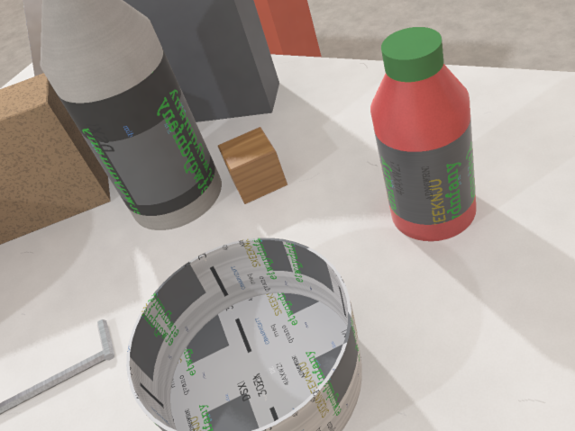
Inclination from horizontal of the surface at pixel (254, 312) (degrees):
0 deg
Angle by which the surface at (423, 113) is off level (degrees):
61 deg
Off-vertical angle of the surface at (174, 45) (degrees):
0 deg
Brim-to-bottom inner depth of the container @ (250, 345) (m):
0.04 m
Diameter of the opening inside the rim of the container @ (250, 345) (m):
0.11 m
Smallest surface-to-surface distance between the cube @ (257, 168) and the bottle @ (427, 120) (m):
0.08 m
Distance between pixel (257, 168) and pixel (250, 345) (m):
0.13 m
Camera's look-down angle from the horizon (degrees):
44 deg
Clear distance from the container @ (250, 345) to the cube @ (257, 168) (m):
0.08 m
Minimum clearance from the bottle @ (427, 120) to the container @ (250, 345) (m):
0.06 m
